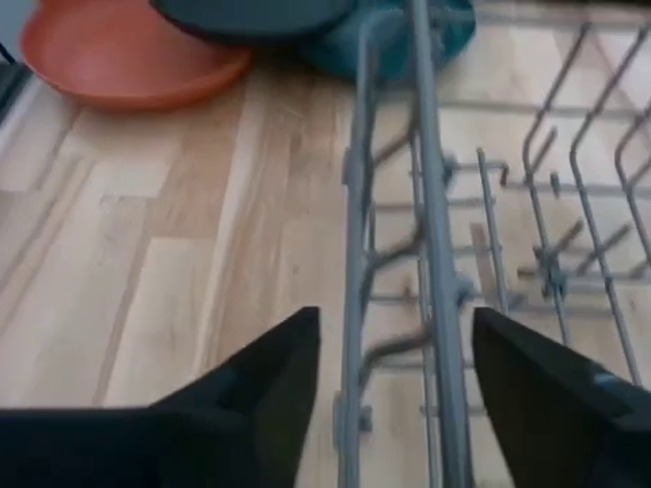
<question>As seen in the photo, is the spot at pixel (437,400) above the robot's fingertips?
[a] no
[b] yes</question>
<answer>[a]</answer>
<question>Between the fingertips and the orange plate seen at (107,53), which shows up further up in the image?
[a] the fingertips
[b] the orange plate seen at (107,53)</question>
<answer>[b]</answer>
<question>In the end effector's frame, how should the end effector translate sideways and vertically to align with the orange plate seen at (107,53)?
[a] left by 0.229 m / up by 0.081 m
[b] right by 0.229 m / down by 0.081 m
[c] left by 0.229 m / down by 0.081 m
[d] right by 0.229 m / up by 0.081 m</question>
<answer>[a]</answer>
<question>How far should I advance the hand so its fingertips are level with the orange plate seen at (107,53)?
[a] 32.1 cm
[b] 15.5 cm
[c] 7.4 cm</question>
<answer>[a]</answer>
